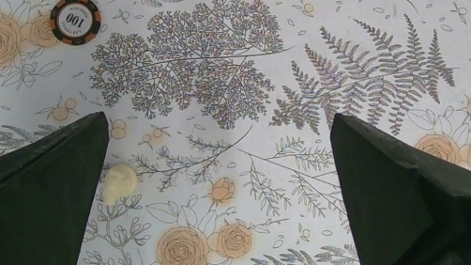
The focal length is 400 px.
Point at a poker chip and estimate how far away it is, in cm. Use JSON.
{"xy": [74, 12], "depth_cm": 31.7}
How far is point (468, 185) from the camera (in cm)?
8.2
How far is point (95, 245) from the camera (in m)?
0.306
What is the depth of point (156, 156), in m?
0.314
